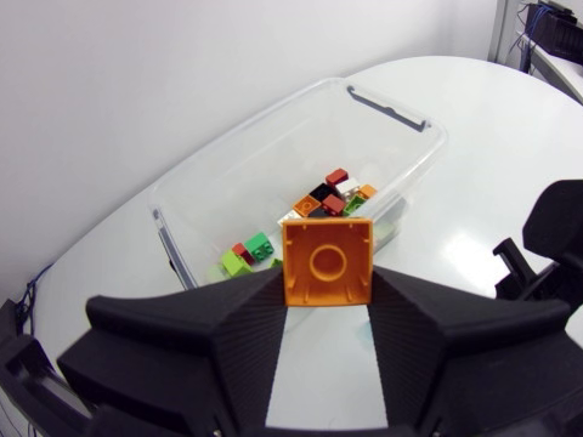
To crop the green brick seen at (235, 267) out of this picture while leaving the orange brick seen at (327, 243) in, which edge, left or right, should the crop come from?
Left
If you edit the photo so the orange brick seen at (327, 243) and the green brick seen at (235, 267) trade places, would the green brick seen at (235, 267) then be on the right or left of the orange brick seen at (327, 243)?
Right
If the camera focused exactly on the orange brick seen at (327, 243), would the green brick seen at (235, 267) be blurred because it lies behind the focus or in front of the focus?
Behind the focus
If someone denied that the green brick seen at (235, 267) is nearer the camera than the orange brick seen at (327, 243), would they be wrong or right?
Right
